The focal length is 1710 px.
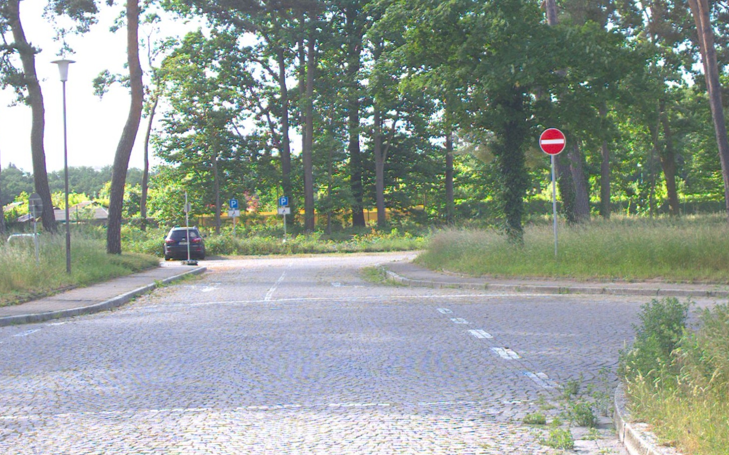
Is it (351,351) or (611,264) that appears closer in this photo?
(351,351)

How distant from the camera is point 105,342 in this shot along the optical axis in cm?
2138

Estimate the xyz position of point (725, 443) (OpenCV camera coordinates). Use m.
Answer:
(1.99, 1.19, 9.45)

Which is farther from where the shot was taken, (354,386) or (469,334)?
(469,334)

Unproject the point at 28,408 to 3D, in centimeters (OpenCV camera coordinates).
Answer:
(-279, 150, 1414)

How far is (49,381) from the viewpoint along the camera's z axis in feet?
54.6

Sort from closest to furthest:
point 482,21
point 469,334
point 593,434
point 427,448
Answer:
point 427,448, point 593,434, point 469,334, point 482,21

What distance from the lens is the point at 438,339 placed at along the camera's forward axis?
20.6 m

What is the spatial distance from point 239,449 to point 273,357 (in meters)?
7.27

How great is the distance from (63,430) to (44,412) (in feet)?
4.25

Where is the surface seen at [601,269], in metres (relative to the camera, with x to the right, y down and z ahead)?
(5.08, 0.90, 36.69)

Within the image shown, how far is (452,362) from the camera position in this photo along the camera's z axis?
57.5 ft

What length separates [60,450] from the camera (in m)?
11.5

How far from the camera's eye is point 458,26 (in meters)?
42.7

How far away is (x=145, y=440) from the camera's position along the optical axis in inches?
466

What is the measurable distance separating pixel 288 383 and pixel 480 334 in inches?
228

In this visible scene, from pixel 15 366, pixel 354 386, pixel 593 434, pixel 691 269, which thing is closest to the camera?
pixel 593 434

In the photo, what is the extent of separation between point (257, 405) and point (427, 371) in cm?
315

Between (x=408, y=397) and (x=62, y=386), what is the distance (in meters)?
3.72

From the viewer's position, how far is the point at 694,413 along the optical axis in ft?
34.8

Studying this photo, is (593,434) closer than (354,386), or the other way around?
(593,434)

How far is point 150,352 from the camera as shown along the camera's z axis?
771 inches

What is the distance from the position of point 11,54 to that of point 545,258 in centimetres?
1870
